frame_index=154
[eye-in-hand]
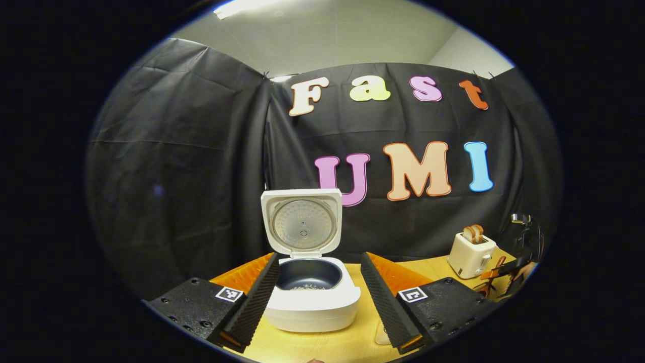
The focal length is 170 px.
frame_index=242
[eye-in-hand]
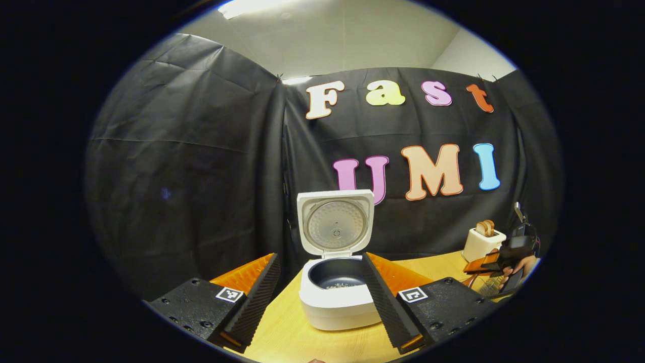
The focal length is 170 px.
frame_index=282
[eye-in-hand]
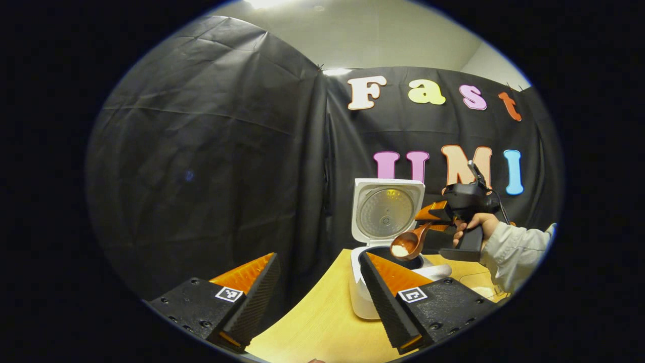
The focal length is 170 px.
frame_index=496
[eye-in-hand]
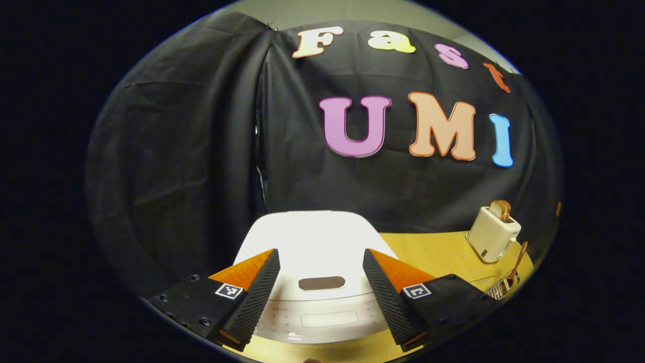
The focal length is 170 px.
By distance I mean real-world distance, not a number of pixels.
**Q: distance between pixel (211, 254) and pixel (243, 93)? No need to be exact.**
About 78 centimetres apart.

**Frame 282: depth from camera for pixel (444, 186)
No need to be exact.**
68 centimetres from the camera.

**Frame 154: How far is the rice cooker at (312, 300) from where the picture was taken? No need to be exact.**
Somewhere near 25 centimetres.

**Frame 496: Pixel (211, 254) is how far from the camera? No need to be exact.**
46 centimetres, roughly.

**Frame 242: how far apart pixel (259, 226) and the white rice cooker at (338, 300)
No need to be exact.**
Estimated: 60 centimetres.

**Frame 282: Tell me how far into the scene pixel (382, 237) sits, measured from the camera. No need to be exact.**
Depth: 54 centimetres.

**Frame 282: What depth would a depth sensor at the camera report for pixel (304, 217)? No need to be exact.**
Pixel (304, 217) sits about 81 centimetres away.

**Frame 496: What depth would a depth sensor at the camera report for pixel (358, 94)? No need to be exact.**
Roughly 58 centimetres from the viewpoint.

